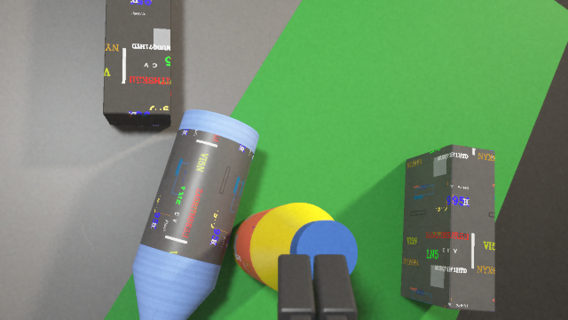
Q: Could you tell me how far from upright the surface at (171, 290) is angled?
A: 63 degrees
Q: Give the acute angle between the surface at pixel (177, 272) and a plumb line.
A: 88 degrees
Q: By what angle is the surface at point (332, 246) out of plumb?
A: 90 degrees
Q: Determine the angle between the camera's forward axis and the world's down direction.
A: 16 degrees
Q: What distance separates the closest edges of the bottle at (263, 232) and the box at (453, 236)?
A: 96 millimeters
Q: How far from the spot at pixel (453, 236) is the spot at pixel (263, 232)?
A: 155 millimeters
